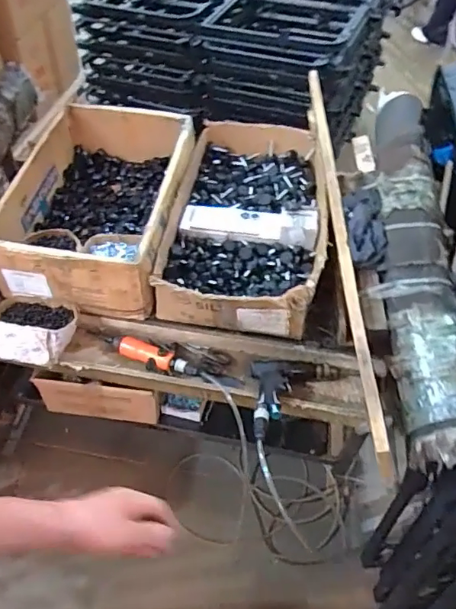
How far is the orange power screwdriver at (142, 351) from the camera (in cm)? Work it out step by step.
Edge pixels: (91, 334), (193, 370)
Real size across the line of sight ≈ 22.5 cm
Size in pixels = √((193 − 91)² + (370 − 334)²) = 108 px
Focal length ≈ 510 px
Depth = focal length × real size ÷ size in pixels = 510 × 22.5 ÷ 108 = 106.2 cm
